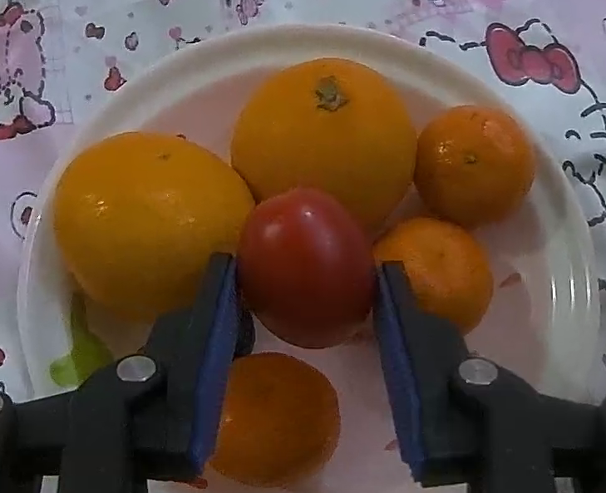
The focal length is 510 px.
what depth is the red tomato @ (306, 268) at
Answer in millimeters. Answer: 110 mm
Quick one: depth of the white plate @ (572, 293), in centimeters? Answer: 16.6 cm
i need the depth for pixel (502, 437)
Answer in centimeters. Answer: 6.7 cm
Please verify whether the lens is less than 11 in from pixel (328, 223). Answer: Yep
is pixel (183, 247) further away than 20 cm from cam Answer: Nope
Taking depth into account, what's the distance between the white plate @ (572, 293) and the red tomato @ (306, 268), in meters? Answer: 0.111 m
